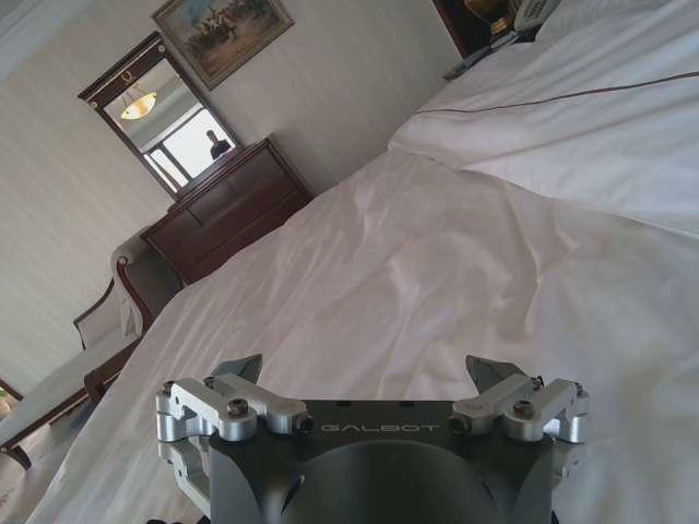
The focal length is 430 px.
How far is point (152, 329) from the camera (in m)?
1.41
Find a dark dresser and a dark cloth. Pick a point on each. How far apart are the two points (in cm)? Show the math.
Dark dresser: at (256, 191), depth ~ 301.4 cm
Dark cloth: at (222, 146), depth ~ 333.3 cm
Offset in the image plane ~ 52.6 cm
Depth offset = 333.3 - 301.4 = 31.9 cm
Total distance = sqrt(offset in the image plane**2 + depth offset**2) = sqrt(52.6**2 + 31.9**2) = 61.5 cm
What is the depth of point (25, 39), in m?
2.94
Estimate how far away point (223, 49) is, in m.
3.12
